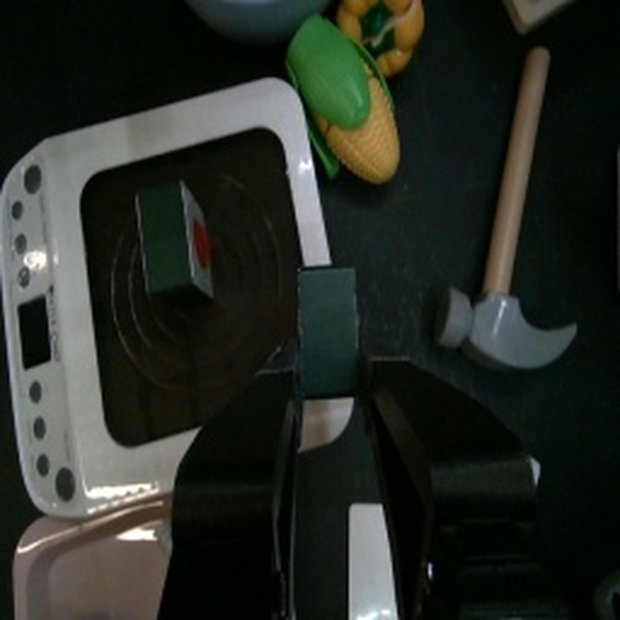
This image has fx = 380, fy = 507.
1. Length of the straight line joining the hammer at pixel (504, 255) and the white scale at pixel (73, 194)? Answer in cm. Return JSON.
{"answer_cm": 23.6}
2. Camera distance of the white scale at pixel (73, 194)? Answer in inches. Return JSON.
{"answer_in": 7.8}
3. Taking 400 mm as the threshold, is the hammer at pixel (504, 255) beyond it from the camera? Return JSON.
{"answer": false}
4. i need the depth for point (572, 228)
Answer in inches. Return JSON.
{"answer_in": 9.4}
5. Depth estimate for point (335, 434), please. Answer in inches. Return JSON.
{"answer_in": 7.4}
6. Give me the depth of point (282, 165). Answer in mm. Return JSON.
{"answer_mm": 205}
